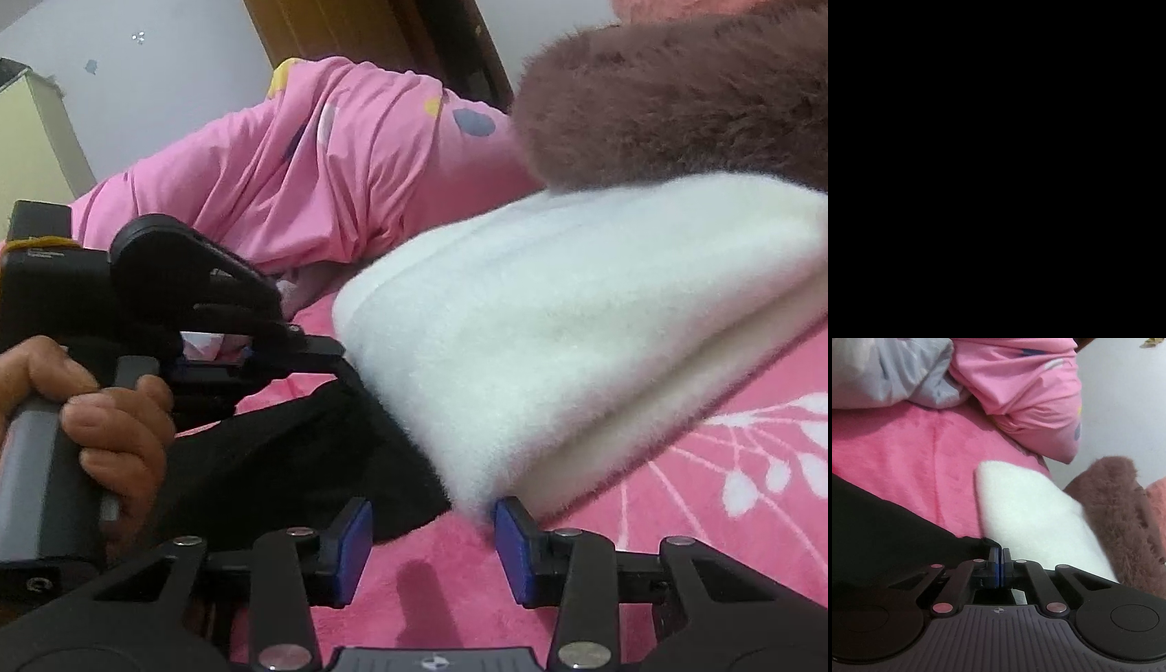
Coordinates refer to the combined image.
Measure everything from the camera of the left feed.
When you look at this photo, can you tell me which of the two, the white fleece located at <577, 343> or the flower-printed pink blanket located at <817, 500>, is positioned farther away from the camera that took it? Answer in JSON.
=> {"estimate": "white fleece"}
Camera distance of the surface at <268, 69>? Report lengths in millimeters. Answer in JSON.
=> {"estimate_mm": 2072}
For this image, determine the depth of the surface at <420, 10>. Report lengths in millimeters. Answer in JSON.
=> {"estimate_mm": 2135}
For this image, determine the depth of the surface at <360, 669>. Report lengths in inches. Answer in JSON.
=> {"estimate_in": 2.0}
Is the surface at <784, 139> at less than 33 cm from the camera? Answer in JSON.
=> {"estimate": true}
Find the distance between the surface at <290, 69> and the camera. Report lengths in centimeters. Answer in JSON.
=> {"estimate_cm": 52.7}
